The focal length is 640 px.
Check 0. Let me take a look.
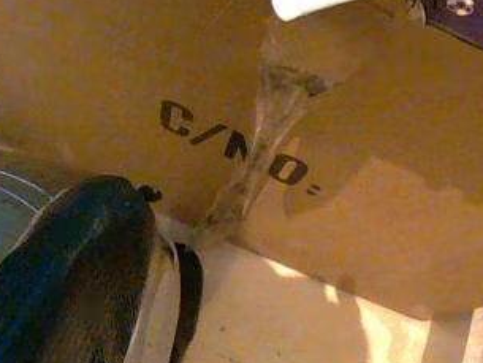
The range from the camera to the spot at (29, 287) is 72 millimeters.
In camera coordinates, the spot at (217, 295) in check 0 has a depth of 658 millimeters.
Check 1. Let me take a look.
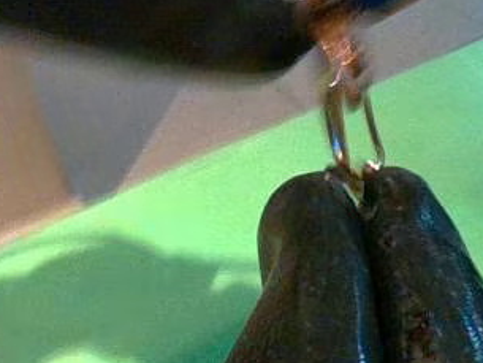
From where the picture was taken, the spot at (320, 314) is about 64 millimeters away.
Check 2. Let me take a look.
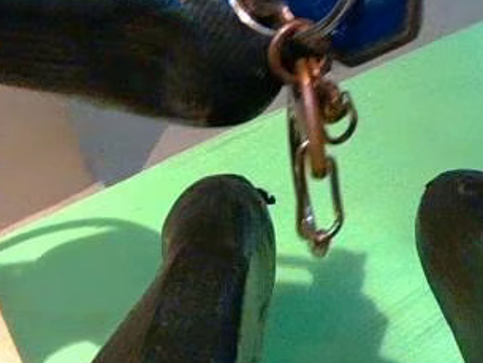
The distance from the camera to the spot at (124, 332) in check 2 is 70 millimeters.
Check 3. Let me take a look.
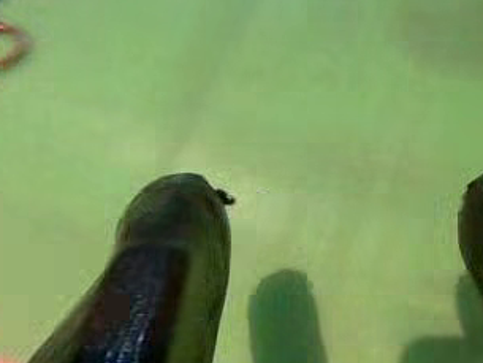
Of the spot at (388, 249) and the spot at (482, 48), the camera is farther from the spot at (482, 48).
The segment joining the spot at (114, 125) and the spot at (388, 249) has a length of 90 millimeters.
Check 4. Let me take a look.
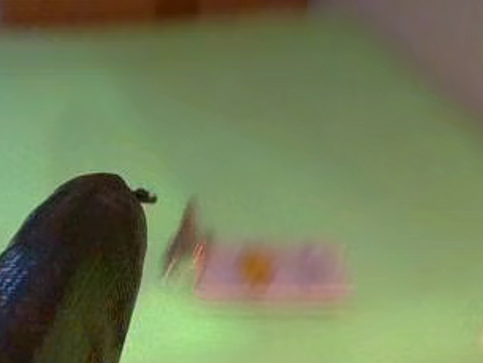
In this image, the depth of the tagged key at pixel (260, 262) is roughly 382 millimeters.
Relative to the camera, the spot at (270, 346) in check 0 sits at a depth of 651 millimeters.
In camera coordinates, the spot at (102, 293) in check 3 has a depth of 69 millimeters.
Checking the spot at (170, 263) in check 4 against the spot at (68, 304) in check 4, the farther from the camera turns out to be the spot at (170, 263) in check 4.
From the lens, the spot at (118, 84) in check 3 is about 205 millimeters away.
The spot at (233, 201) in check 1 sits 378 millimeters from the camera.
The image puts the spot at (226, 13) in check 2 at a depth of 86 millimeters.
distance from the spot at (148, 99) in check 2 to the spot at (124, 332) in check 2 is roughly 36 millimeters
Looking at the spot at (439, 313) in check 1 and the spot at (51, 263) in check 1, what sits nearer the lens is the spot at (439, 313) in check 1.
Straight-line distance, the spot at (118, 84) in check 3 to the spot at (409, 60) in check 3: 95 millimeters.
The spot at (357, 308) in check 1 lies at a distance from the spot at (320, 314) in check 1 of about 4 millimeters.
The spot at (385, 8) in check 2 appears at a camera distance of 80 millimeters.
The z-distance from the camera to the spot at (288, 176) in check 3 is 181 millimeters.
